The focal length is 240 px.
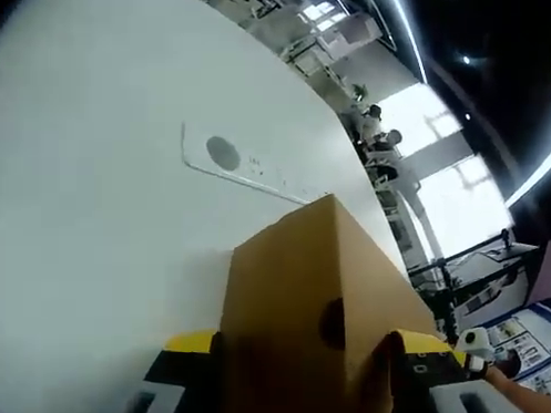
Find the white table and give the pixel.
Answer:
[69,184]

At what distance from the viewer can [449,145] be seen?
154.43 inches

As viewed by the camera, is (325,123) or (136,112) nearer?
(136,112)

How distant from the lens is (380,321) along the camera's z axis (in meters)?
0.090

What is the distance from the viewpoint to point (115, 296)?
0.096 m

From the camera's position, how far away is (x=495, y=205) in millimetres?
3143

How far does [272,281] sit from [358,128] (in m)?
3.120

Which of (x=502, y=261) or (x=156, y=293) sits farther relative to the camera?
(x=502, y=261)

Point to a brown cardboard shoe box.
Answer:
(291, 284)

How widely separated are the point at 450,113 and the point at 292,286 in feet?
19.482

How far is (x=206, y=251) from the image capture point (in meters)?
0.158

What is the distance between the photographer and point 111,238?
4.30 inches

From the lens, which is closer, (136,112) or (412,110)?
(136,112)

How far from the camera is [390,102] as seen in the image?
481.5cm

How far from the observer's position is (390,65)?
479.7 cm

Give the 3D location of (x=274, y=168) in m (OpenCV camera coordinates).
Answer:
(-0.002, -0.047, 0.289)

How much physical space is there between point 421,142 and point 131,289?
18.125 feet

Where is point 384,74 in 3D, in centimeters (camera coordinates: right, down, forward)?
(264.5, -351.2, 488.4)

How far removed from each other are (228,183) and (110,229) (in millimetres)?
118
